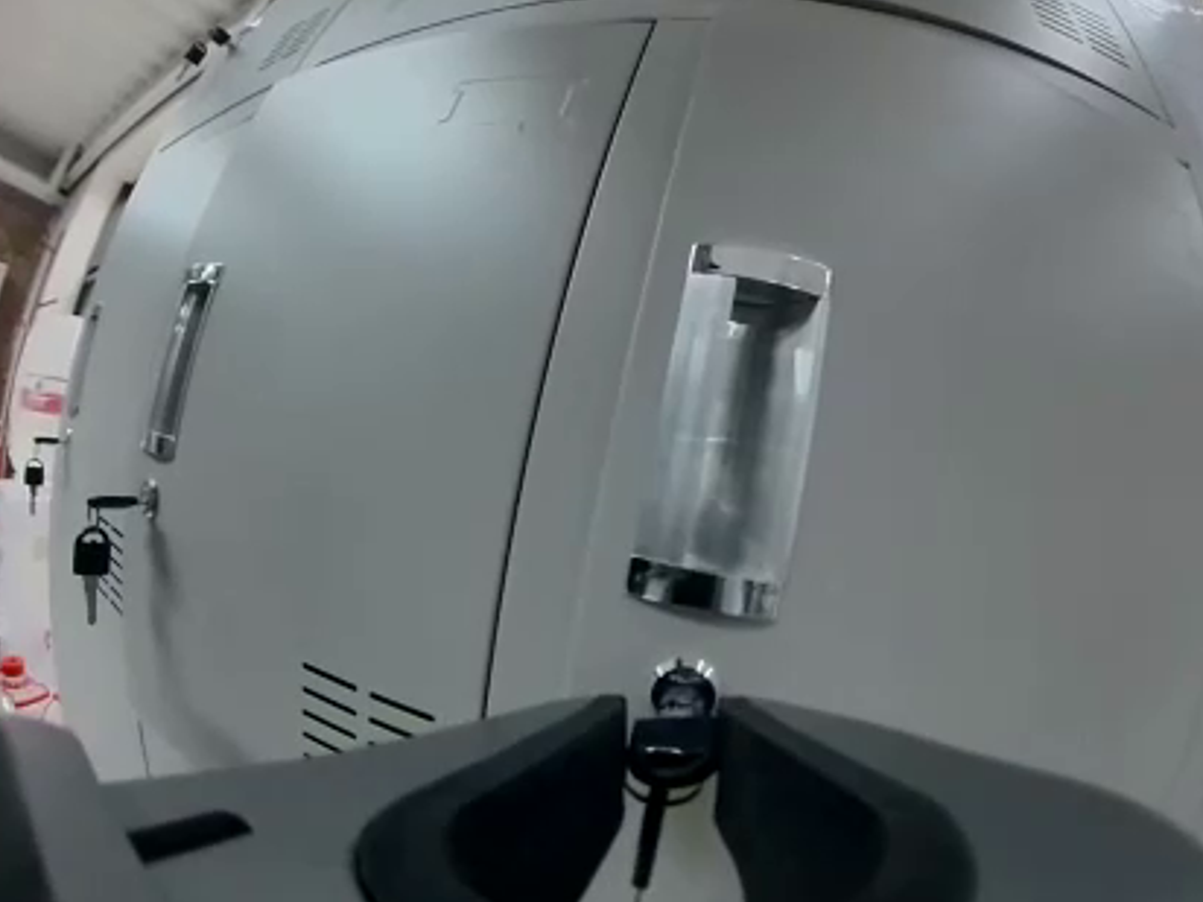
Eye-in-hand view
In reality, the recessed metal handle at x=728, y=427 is 4.6 centimetres wide.
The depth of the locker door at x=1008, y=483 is 12.2 centimetres.
